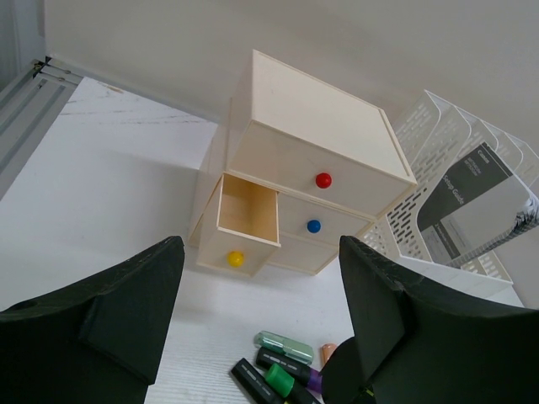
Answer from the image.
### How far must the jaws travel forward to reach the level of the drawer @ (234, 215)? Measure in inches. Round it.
8 in

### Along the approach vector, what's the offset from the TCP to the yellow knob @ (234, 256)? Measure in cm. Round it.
10 cm

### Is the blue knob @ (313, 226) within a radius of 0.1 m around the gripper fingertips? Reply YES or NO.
NO

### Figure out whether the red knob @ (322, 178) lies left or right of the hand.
Right

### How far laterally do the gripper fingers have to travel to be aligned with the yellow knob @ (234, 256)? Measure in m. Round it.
0.03 m left

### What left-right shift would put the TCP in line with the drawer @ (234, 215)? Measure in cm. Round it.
4 cm left

